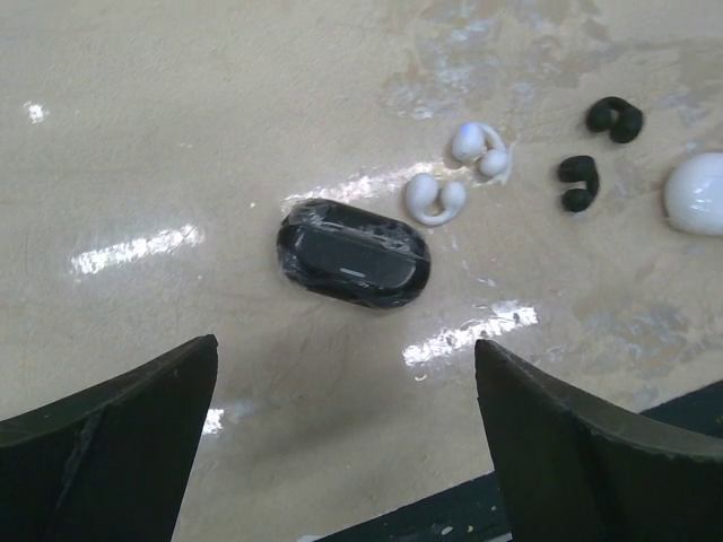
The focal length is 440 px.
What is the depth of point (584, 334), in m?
0.220
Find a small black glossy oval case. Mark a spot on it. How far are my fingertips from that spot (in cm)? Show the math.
Where the fingertips would meet: at (344, 347), depth ≈ 14.8 cm
Small black glossy oval case: at (347, 253), depth ≈ 17.9 cm
Forward = object depth - fingertip depth = 17.9 - 14.8 = 3.1 cm
Right of the fingertips ≈ 0.0 cm
Down from the fingertips ≈ -3.3 cm
Straight-line distance = √(forward² + right² + down²) = √(3.1² + 0.0² + (-3.3)²) = 4.5 cm
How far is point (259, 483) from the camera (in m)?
0.197
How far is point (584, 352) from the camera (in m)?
0.220
